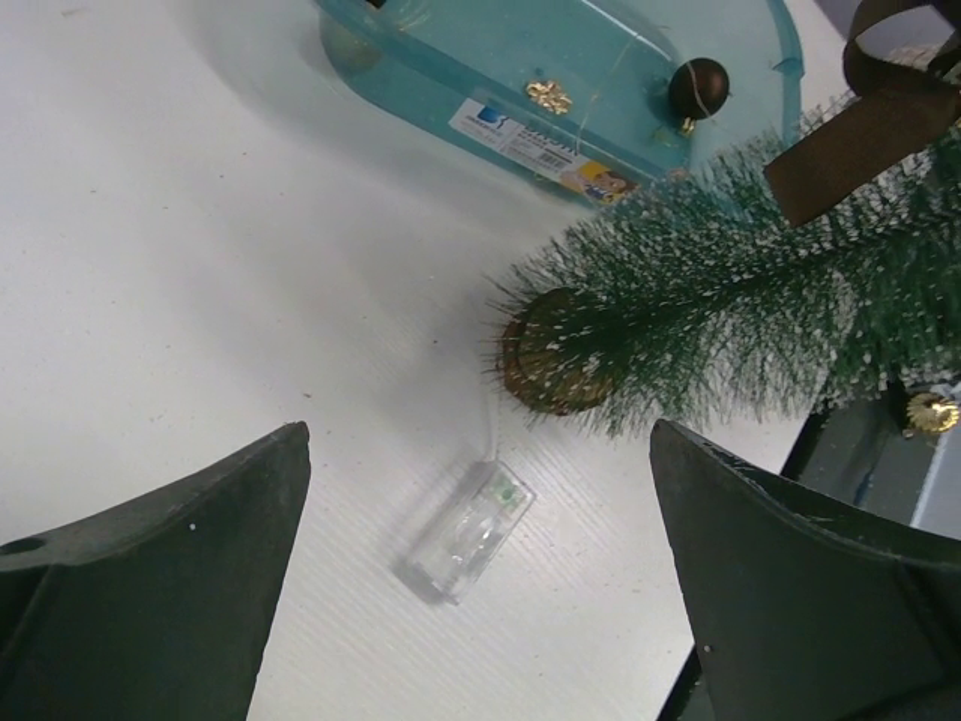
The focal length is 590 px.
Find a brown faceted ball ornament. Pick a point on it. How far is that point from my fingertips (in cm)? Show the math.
Where the fingertips would meet: pixel (478, 435), depth ≈ 14.9 cm
Brown faceted ball ornament: pixel (698, 89), depth ≈ 46.5 cm
Forward = object depth - fingertip depth = 46.5 - 14.9 = 31.6 cm
Right of the fingertips ≈ 17.2 cm
Down from the fingertips ≈ -23.8 cm
Straight-line distance = √(forward² + right² + down²) = √(31.6² + 17.2² + (-23.8)²) = 43.1 cm
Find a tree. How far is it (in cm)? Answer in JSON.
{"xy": [682, 307], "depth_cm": 26.0}
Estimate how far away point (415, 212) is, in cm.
37.0
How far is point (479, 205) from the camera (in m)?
0.39
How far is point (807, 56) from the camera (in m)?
0.61
